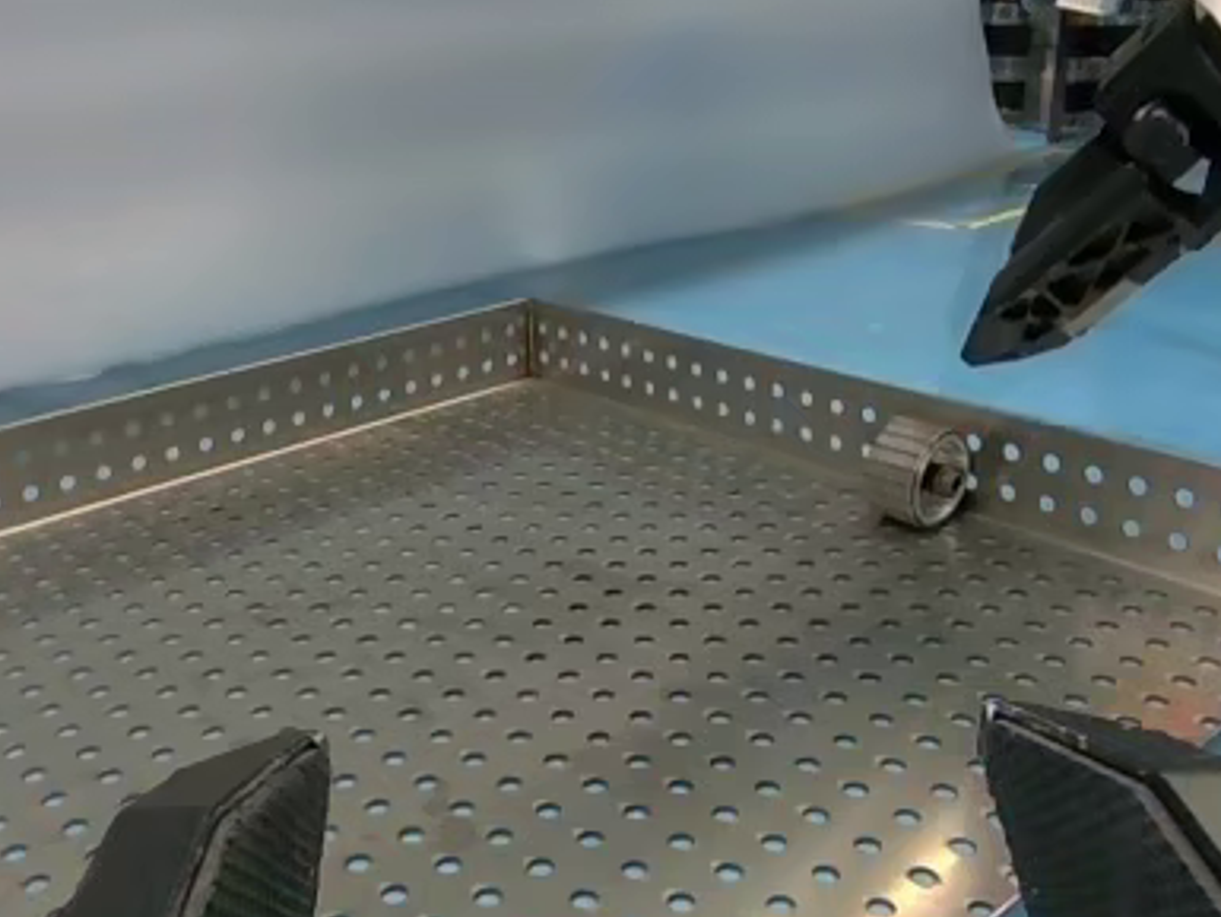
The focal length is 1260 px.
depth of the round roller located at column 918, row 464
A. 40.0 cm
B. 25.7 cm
A. 40.0 cm

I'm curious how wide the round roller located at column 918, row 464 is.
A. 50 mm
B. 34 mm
B. 34 mm

